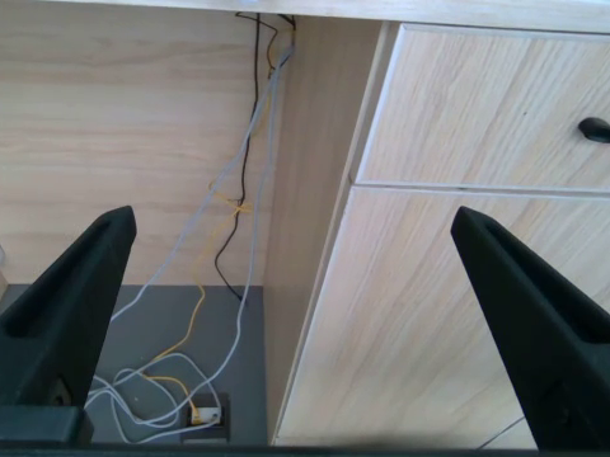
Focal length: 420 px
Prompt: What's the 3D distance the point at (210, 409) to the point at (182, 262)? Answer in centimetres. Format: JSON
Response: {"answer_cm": 37.3}

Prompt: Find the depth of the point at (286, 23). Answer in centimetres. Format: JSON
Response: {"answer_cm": 71.2}

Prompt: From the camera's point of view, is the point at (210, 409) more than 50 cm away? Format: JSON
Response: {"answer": true}

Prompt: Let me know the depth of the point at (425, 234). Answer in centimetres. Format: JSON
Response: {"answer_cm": 39.3}

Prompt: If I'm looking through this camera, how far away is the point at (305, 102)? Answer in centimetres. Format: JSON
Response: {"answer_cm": 54.4}

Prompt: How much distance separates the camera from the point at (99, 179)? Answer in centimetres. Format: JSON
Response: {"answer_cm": 90.7}

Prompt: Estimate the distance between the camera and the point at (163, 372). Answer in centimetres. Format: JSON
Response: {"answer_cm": 101.5}

